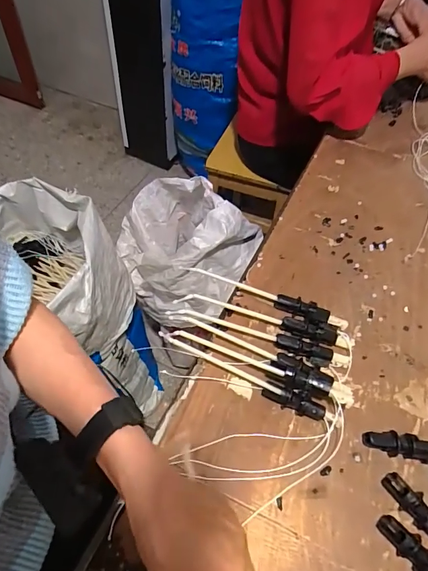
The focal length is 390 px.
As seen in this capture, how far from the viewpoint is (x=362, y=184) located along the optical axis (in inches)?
26.34

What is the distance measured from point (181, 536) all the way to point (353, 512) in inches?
8.35

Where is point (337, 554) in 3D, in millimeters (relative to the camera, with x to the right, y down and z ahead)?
(113, 247, 363)

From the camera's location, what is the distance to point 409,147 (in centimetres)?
72.1

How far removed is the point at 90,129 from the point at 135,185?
447 mm

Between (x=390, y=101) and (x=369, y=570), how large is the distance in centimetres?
80.9

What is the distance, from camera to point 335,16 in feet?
2.089

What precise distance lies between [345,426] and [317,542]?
0.116 m

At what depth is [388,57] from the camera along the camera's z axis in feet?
2.107

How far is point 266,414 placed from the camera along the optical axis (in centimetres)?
43.0

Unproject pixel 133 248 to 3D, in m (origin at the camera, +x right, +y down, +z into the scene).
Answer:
(-0.213, -0.096, 0.999)

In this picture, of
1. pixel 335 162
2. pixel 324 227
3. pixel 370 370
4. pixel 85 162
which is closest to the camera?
pixel 370 370

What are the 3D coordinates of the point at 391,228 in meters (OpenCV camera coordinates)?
(0.266, -0.086, 0.609)

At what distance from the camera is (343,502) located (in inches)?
15.30

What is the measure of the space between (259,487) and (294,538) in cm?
5.2

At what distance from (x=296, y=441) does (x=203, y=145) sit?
1165 millimetres

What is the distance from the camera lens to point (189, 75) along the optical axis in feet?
3.872

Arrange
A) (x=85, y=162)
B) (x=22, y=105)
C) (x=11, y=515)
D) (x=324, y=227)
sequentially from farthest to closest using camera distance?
(x=22, y=105)
(x=85, y=162)
(x=324, y=227)
(x=11, y=515)

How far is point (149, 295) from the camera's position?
0.942m

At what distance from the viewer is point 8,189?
2.597ft

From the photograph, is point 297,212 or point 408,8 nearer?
point 297,212

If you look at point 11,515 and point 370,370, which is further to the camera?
point 370,370

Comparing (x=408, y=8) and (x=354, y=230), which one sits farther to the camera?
(x=408, y=8)
